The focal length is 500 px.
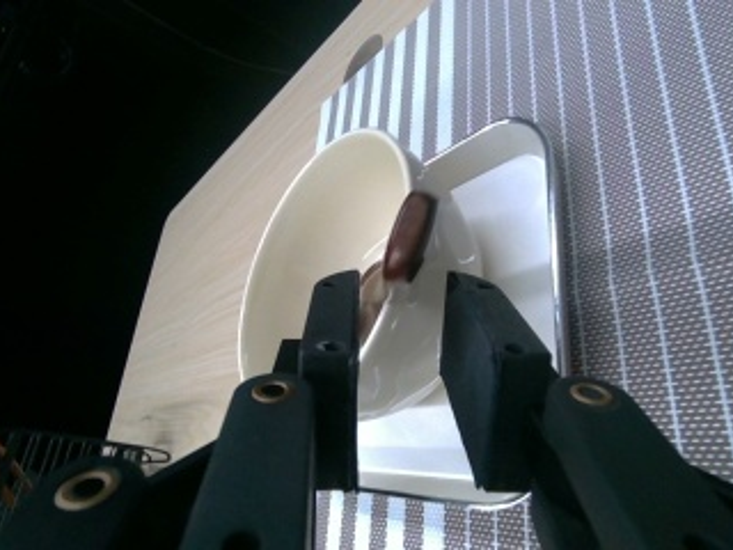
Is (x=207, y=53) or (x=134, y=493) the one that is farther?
(x=207, y=53)

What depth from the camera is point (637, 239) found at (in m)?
0.169

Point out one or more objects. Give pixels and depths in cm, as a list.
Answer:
- bowl [308, 260]: 25.2 cm

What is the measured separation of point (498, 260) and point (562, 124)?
0.205ft

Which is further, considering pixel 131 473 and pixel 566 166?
pixel 566 166

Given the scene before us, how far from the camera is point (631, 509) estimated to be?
5.0 centimetres

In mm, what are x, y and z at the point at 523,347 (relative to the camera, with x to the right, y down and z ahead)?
(23, 11, 75)

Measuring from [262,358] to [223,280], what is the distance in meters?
0.283

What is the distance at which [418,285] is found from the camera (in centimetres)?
15.6

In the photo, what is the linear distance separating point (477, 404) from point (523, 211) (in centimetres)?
14.4

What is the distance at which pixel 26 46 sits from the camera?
4.080ft

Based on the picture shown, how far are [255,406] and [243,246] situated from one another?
0.426 m

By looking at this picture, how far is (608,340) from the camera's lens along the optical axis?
16.6cm

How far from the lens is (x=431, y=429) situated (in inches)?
8.36

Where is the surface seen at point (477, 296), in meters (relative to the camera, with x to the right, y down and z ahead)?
(0.020, 0.004, 0.092)

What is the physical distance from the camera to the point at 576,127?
20.4 centimetres

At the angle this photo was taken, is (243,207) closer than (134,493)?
No

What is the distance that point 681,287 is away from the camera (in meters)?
0.153
